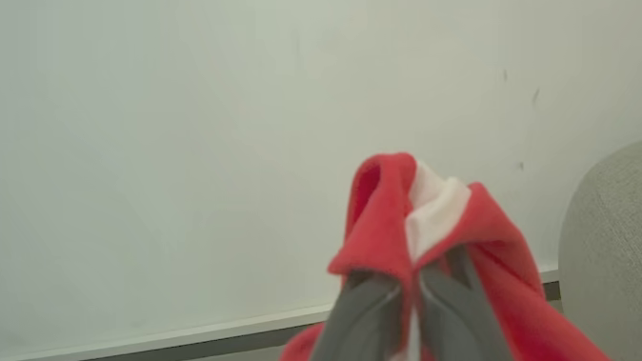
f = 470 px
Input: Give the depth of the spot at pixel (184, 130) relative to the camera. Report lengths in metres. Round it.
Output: 0.68
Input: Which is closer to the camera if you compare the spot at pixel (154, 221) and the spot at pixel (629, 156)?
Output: spot at pixel (629, 156)
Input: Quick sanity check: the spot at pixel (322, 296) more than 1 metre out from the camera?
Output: No
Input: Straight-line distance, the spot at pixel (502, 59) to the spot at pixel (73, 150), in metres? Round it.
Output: 0.60
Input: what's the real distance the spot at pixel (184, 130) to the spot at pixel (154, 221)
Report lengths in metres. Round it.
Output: 0.18
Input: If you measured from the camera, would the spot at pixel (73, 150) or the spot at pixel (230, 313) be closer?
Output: spot at pixel (73, 150)
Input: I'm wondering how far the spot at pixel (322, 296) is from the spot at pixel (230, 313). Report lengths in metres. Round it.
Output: 0.18
